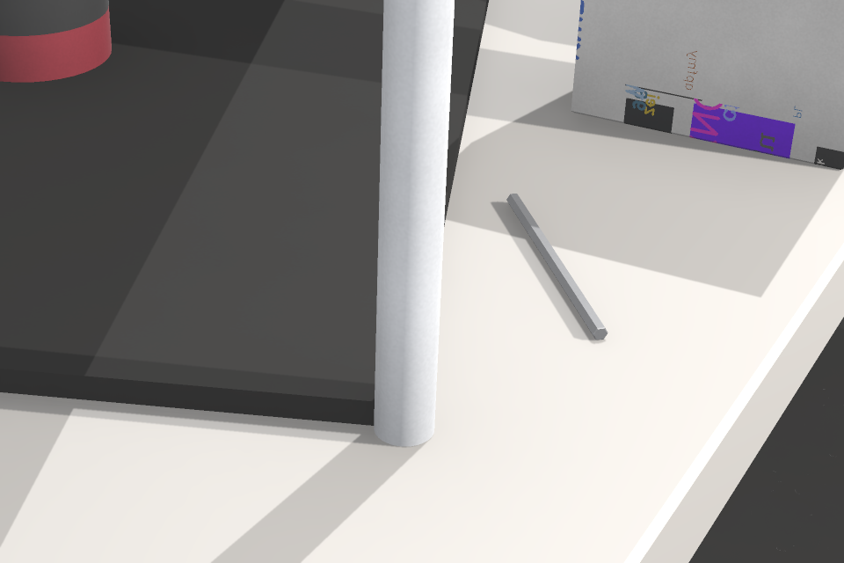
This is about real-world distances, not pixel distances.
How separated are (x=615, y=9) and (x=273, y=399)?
189 mm

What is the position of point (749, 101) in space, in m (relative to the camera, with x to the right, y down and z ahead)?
(0.097, -0.053, 0.458)

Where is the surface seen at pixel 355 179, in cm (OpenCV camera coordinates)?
(-1.8, -2.8, 42.5)

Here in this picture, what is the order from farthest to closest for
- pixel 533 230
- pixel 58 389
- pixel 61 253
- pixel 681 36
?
pixel 681 36 > pixel 533 230 > pixel 61 253 > pixel 58 389

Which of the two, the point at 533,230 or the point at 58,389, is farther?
the point at 533,230

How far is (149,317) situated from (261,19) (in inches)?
7.66

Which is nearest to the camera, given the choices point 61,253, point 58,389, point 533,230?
point 58,389

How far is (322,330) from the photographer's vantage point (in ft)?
1.172

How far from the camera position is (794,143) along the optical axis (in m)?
0.458

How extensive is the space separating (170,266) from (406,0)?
0.409 feet

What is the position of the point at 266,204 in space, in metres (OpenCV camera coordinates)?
(-0.041, -0.020, 0.410)

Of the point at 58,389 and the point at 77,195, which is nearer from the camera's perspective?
the point at 58,389

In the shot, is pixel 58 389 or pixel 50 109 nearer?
pixel 58 389

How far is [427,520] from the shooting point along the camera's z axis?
0.309 metres

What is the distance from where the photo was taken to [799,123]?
45.4cm

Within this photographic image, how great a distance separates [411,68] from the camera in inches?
11.30

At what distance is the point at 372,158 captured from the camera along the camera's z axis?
1.433 ft

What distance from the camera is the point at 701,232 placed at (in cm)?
41.9

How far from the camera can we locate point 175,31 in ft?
1.693

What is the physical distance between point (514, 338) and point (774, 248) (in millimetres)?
87

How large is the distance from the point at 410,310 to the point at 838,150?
0.192 meters

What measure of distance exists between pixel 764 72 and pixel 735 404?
139 millimetres

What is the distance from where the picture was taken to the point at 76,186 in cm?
41.5
